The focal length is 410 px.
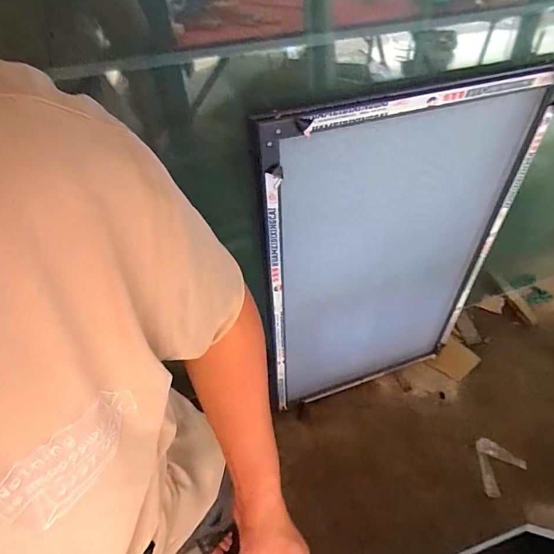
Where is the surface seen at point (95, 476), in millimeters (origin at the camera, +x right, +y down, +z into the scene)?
(-118, 130, 269)

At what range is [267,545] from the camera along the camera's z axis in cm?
41.9

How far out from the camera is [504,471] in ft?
4.626

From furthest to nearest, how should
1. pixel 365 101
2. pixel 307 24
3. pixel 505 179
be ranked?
pixel 307 24 > pixel 505 179 > pixel 365 101

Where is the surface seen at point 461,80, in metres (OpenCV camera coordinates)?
(0.382, -0.407, 0.841)

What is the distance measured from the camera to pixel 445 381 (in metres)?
1.609

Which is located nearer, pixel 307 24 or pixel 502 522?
pixel 502 522

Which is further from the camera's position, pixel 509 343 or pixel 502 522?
pixel 509 343

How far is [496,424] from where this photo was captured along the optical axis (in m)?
1.488

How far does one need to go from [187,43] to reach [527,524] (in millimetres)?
2469

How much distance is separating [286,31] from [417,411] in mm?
1817

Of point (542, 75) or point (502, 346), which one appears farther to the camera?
point (502, 346)

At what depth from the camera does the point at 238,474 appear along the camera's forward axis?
456mm

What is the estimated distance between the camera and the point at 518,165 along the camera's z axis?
3.441 ft

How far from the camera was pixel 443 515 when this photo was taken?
1365mm

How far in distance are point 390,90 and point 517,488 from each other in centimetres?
139.1

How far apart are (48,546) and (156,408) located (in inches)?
4.08

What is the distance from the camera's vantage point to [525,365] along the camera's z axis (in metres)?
1.625

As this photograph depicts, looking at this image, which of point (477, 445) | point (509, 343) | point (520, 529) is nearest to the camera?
point (520, 529)

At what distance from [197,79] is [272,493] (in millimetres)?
2513

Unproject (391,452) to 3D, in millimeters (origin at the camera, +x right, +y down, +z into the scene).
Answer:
(423, 644, 1489)

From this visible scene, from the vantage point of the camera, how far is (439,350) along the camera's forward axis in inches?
62.87

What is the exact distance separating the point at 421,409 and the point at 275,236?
1038mm
